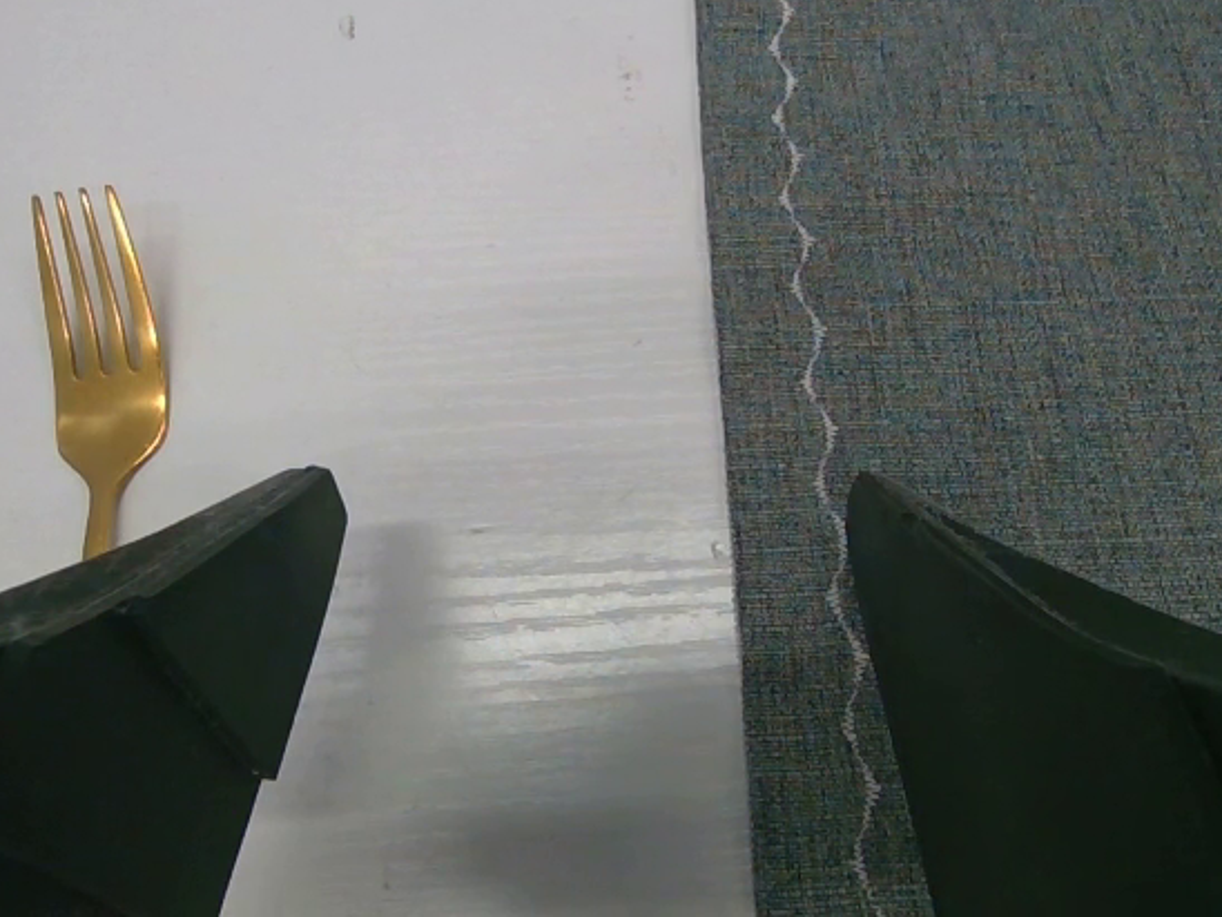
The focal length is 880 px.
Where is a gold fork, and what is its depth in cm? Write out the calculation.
Position in the image: (112, 393)
Endpoints: (54, 377), (163, 365)
Apparent span = sqrt((163 - 54)**2 + (377 - 365)**2) = 110 px
Physical span ~ 2.3 cm
Depth = focal length * physical span / apparent span = 880 * 2.3 / 110 = 18.4 cm
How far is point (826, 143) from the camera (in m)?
0.208
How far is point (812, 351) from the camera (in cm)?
19.1
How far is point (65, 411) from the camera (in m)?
0.186
